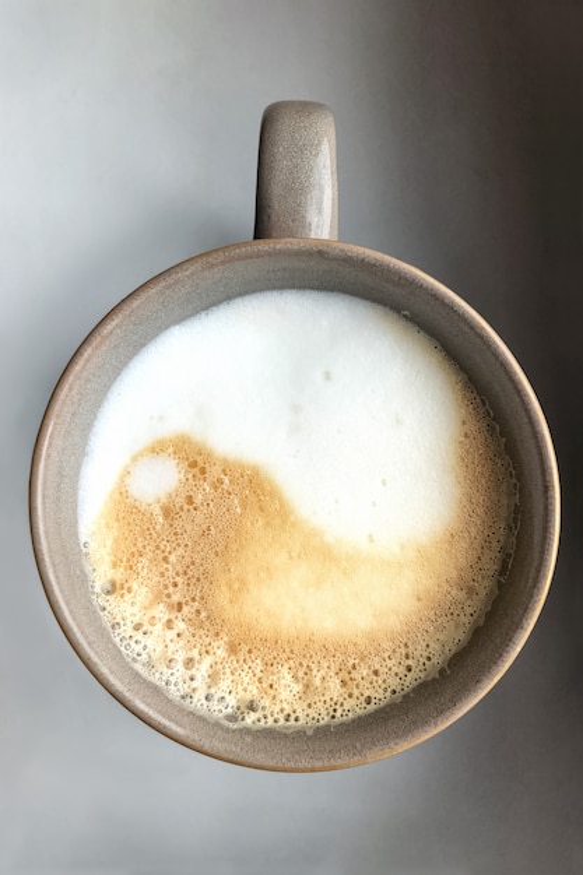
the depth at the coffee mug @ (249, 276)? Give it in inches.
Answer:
The depth is 10.0 in.
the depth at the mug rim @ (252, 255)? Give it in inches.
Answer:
The depth is 9.7 in.
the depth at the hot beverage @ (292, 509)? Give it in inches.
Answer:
The depth is 10.1 in.
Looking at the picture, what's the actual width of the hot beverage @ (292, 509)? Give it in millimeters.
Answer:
About 80 mm, judging by the image.
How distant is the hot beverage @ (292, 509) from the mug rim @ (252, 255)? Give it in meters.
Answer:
About 0.047 m apart.
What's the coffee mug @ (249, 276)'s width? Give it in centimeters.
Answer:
Just about 9.2 cm.
